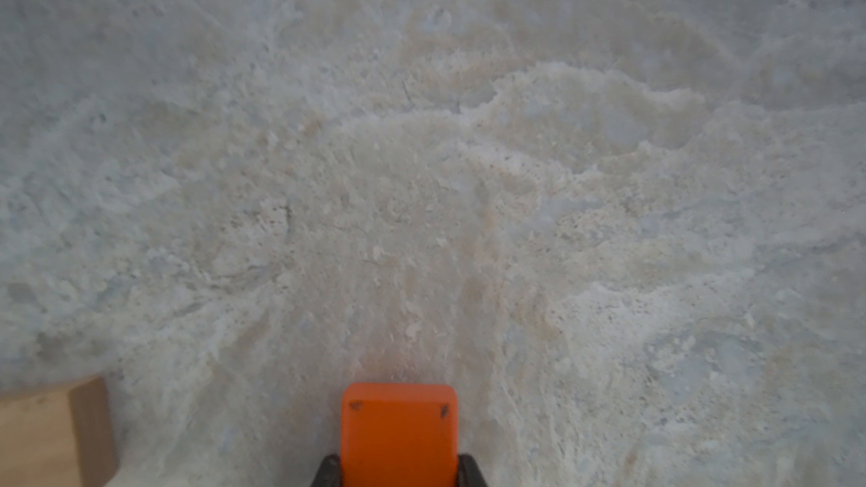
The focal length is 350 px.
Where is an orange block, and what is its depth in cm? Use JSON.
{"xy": [397, 419], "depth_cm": 8.8}
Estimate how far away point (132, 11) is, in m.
0.089
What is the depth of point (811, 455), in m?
0.143
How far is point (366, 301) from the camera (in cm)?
10.2
